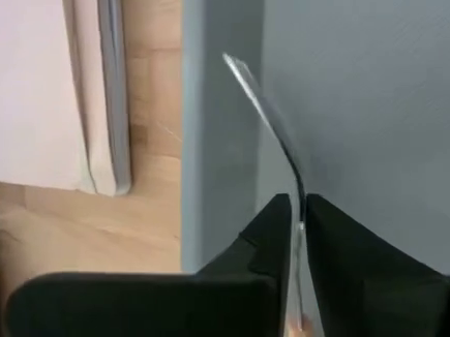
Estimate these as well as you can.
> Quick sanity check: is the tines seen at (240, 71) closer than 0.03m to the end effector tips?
nope
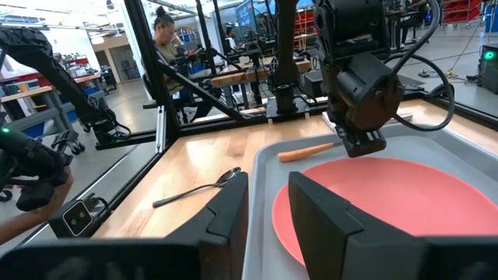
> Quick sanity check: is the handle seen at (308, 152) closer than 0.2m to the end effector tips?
nope
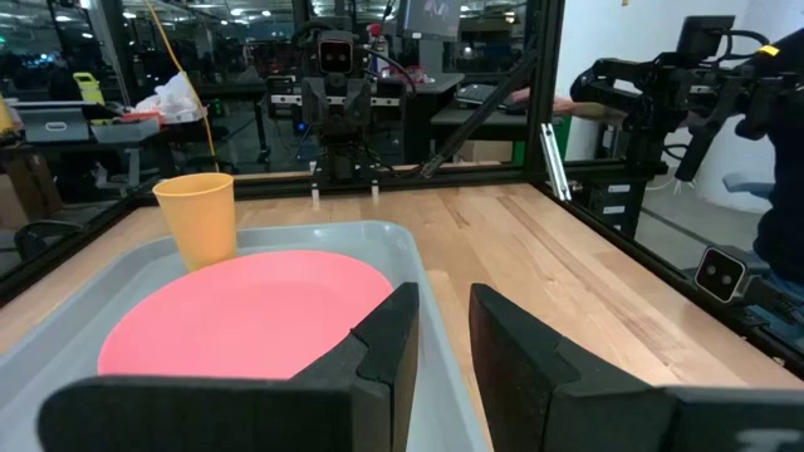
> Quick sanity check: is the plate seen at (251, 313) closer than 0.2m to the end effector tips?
nope
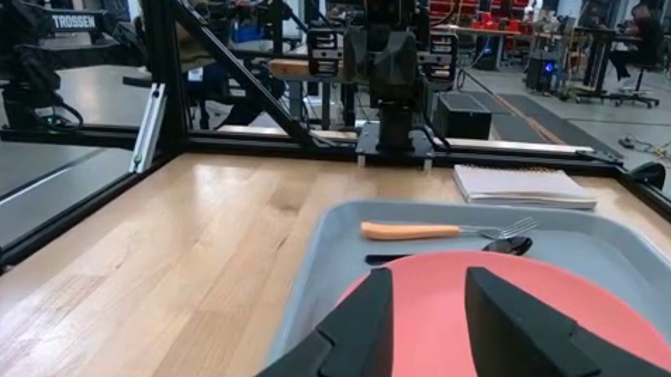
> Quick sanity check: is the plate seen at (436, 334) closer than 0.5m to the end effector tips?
yep
